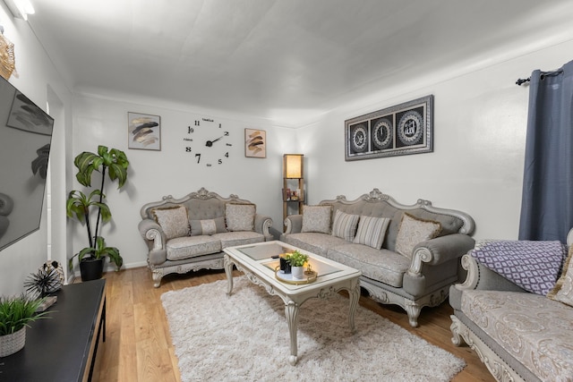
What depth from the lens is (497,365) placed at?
4.62 ft

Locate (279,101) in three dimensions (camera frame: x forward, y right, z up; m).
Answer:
(3.87, -0.10, 1.34)

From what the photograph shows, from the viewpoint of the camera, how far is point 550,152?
2105 mm

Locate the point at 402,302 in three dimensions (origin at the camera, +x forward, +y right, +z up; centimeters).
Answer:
(225, 101, -98)

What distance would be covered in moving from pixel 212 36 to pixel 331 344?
2.61 metres

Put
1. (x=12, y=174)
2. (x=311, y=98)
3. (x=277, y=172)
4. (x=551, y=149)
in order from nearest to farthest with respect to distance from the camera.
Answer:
(x=12, y=174) < (x=551, y=149) < (x=311, y=98) < (x=277, y=172)

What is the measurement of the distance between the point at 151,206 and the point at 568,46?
4794mm

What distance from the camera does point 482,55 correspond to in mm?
2461

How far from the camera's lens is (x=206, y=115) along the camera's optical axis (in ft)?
14.2

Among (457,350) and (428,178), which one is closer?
(457,350)

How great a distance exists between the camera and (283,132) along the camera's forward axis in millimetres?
5125

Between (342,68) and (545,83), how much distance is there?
1.72m

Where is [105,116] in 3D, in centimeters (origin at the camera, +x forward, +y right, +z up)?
(360, -253, 104)

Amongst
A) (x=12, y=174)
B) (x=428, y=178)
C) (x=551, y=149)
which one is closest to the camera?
(x=12, y=174)

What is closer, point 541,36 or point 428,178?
point 541,36

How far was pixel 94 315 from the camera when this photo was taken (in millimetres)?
1500

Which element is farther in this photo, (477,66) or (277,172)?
(277,172)

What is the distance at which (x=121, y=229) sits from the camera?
3.70 metres

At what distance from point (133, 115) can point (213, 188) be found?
1.58 meters

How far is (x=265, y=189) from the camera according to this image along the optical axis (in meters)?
4.93

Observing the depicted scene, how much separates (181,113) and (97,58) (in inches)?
62.8

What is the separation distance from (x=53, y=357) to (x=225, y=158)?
3.63 m

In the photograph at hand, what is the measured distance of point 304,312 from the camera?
2396 millimetres
